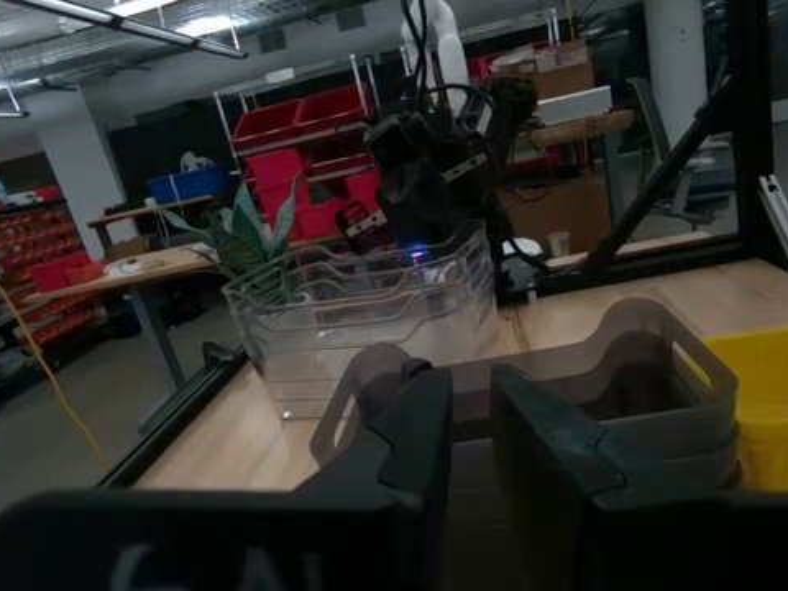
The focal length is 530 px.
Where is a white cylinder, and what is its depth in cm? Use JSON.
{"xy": [677, 104], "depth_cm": 387.3}
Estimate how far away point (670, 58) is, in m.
3.81
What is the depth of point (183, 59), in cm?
460.9
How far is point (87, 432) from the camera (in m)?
2.60
